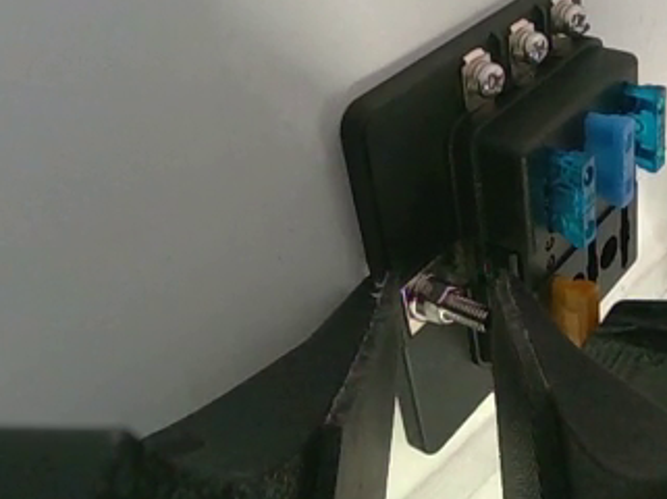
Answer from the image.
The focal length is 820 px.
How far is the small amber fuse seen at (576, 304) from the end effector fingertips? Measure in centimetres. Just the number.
3.7
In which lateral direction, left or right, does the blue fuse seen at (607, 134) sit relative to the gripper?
right
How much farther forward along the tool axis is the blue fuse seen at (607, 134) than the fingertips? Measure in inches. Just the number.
1.1
